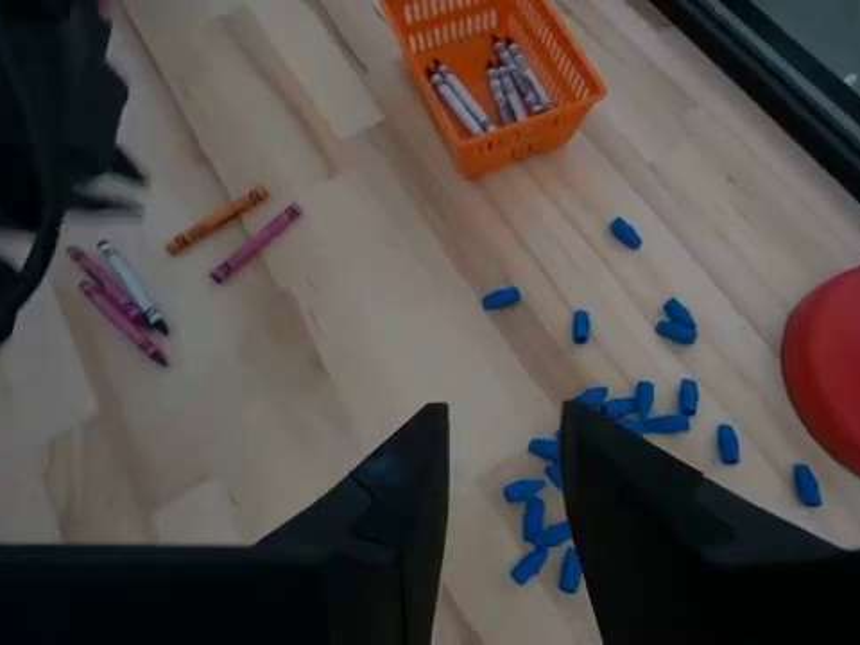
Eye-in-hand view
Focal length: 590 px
How far are the gripper fingertips from the orange crayon near (205,226) in centimeters?
Around 37 cm, I'd say.

How far would my fingertips travel in a straight line to get to the red crayon near (289,215) in centimeters?
Close to 35 cm.

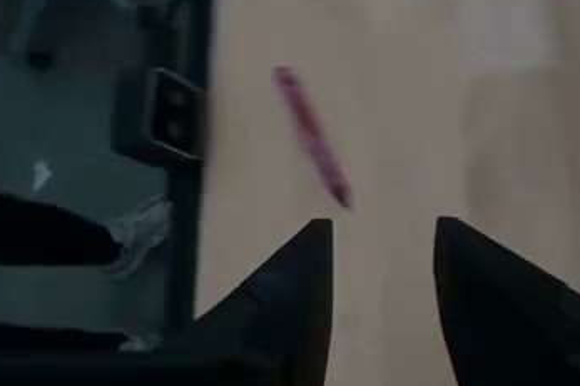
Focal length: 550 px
How far are the gripper fingertips from the red crayon near (311,136) in centimeters?
Around 19 cm, I'd say.

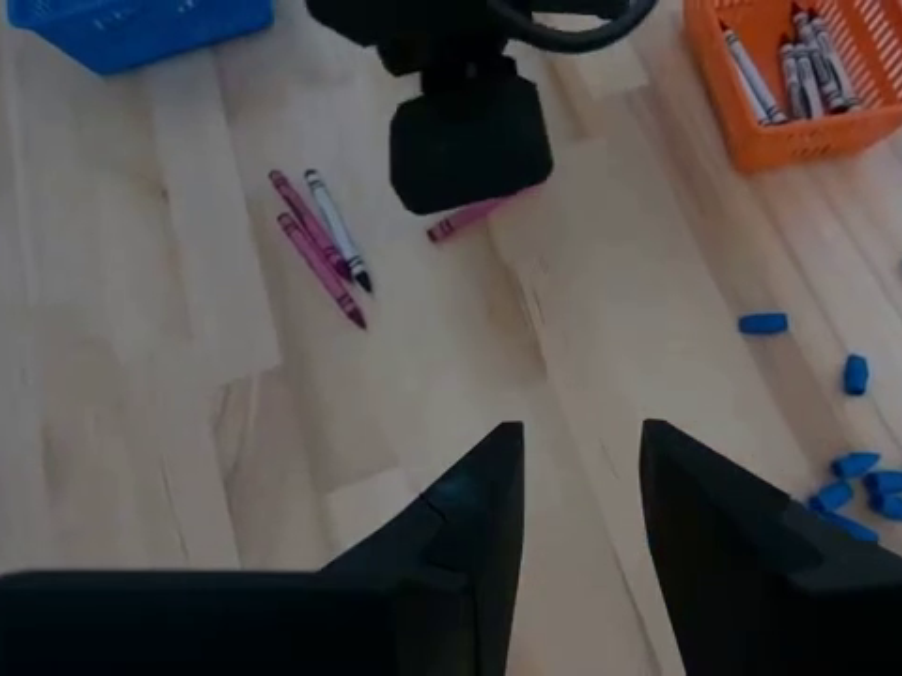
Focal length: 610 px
How far are the gripper fingertips from the red crayon near (288,224) in centimeters?
Around 31 cm, I'd say.

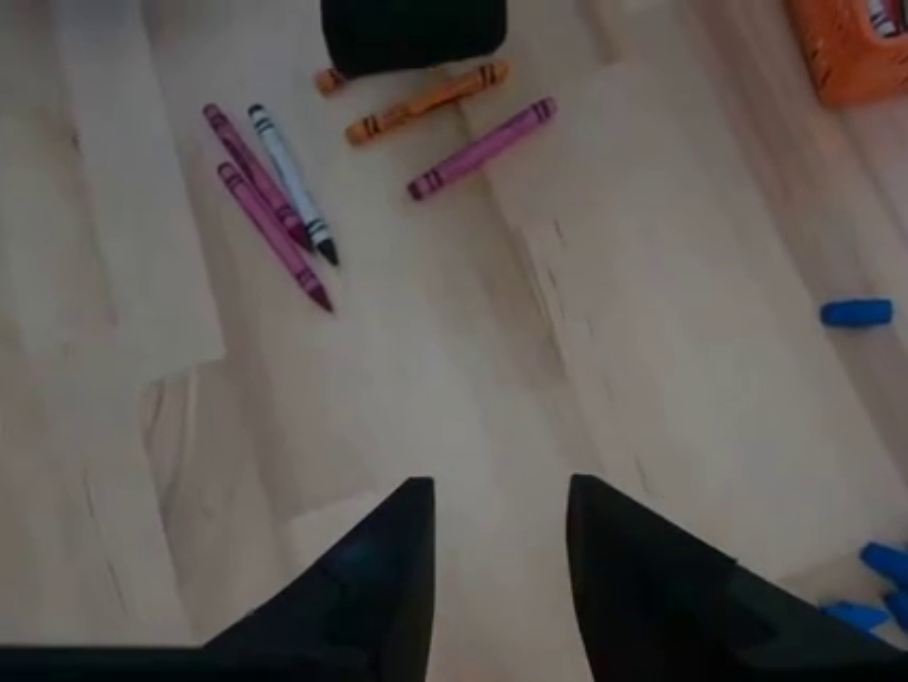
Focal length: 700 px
How far are the gripper fingertips from the magenta crayon near (471,159) in centimeters?
Around 24 cm, I'd say.

